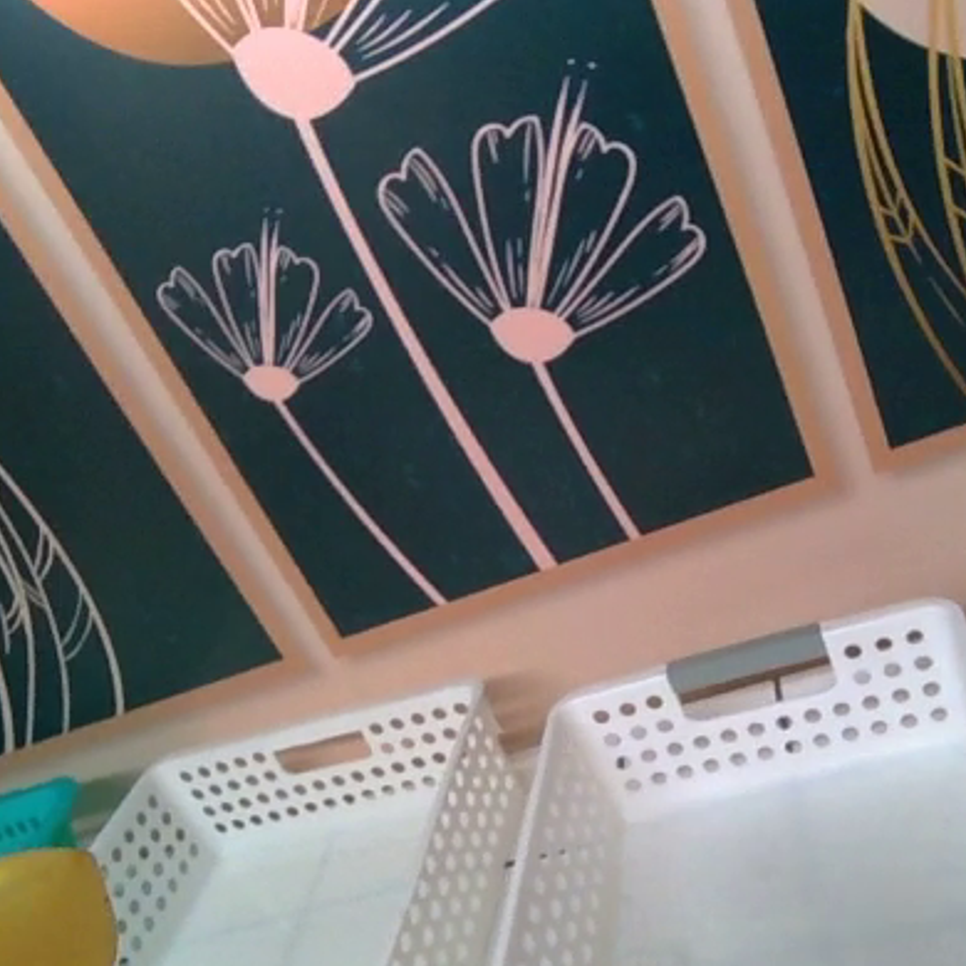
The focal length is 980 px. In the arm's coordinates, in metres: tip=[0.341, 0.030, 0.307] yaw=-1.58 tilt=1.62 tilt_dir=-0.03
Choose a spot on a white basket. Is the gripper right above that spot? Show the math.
White basket: at (796, 907)
Where the gripper would land: below the image
Offset right in the image ~ -0.010 m
Offset up in the image ~ 0.268 m
Image right, in the arm's axes = (cos(yaw), sin(yaw)) = (cos(-1.58), sin(-1.58)) = (-0.009, -1.000)
Image up, in the arm's axes = (-sin(yaw), cos(yaw)) = (1.000, -0.009)
Move = offset right * image right + offset up * image up = -0.010 * (-0.009, -1.000) + 0.268 * (1.000, -0.009) = (0.268, 0.008) m
Goal = tip + move = (0.341, 0.030) + (0.268, 0.008) = (0.609, 0.038) m
Length of the move = sqrt(0.268**2 + 0.008**2) = 0.268 m
Lined up (within 0.02 m)? 0.268 >= 0.02, so no
